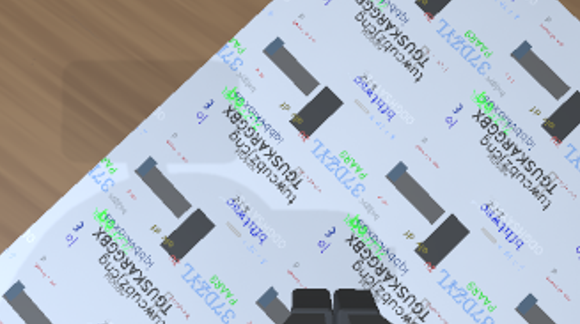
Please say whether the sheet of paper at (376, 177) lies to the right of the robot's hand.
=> Yes
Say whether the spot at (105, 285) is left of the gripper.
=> Yes
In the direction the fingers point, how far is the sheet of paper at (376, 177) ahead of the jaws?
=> 0.08 m
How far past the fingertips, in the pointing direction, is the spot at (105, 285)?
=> 0.08 m
